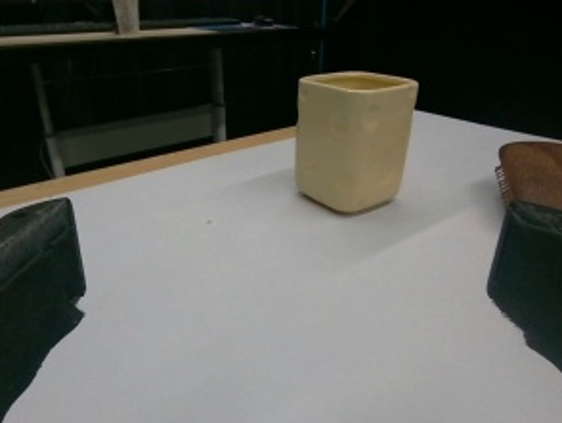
To pick up the cup, how wide is it across?
(A) 13.8 cm
(B) 9.6 cm
(C) 19.9 cm
Answer: (B) 9.6 cm
